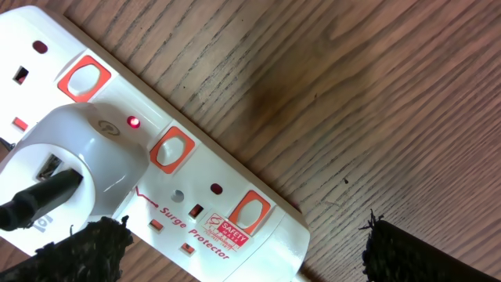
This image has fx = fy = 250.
What move do the gripper fingers need, in their own frame, to reach the small red light seen at (x=133, y=121) in millimeters?
=> left by 59 mm; up by 26 mm; forward by 50 mm
From the jaws, how far left or right is the white socket strip in millimeters?
=> left by 21 mm
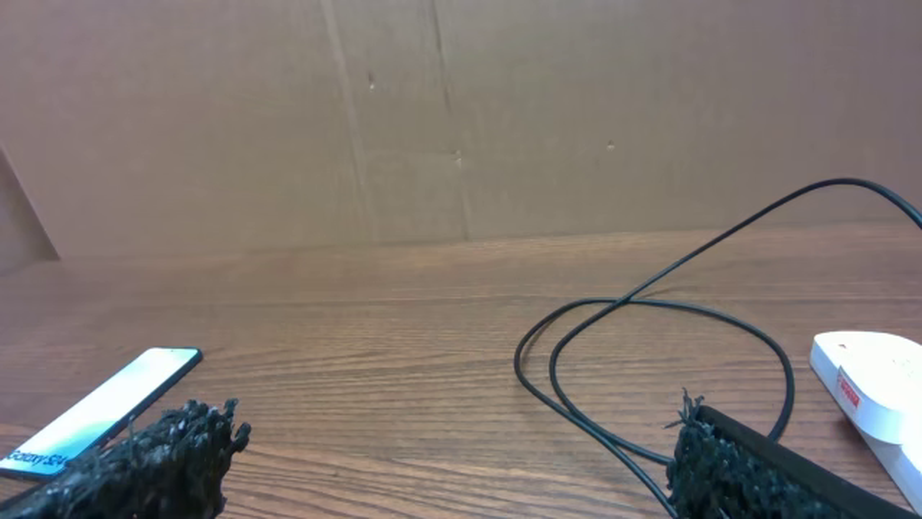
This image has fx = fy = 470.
From the jaws, how far left or right is the white socket strip in millimeters?
=> right by 263 mm
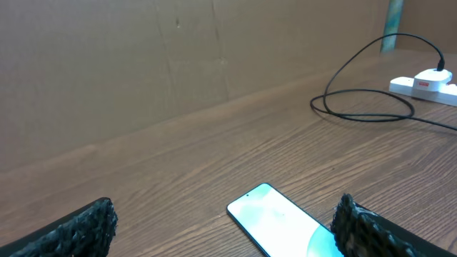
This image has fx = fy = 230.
From the jaws, how far left or right is the phone in millimeters?
=> right by 68 mm
